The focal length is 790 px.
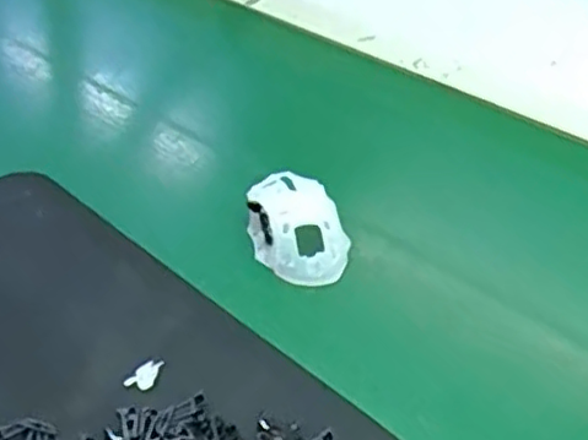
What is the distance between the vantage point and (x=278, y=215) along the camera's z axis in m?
0.578

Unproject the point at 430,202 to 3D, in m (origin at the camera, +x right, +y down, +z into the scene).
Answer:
(0.269, -0.034, 1.553)

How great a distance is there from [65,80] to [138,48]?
0.472 ft

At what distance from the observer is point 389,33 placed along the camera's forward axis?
0.892 meters

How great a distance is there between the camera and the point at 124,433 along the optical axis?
44.8 cm

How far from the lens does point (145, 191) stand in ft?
5.859

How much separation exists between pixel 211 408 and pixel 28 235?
221 mm

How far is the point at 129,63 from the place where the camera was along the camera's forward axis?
1.472m

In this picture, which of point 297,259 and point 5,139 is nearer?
point 297,259

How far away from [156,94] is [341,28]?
74.3 centimetres

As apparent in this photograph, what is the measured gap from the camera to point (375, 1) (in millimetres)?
966

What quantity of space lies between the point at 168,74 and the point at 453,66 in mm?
829

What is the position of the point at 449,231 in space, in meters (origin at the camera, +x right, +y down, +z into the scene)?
(0.325, 0.023, 1.641)

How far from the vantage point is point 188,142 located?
169.0 cm

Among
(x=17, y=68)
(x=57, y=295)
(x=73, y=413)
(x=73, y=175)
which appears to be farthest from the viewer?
(x=73, y=175)

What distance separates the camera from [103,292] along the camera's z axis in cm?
55.5

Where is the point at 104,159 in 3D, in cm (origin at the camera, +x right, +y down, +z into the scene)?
(-39.6, -12.6, 165.0)

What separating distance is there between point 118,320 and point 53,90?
36.59 inches

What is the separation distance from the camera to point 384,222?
69.50 inches

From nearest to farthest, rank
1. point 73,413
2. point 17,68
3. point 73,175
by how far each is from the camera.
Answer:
point 73,413 < point 17,68 < point 73,175

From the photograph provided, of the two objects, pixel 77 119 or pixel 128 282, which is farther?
pixel 77 119

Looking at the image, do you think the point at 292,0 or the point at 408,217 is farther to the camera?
the point at 408,217

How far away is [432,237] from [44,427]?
1286 mm
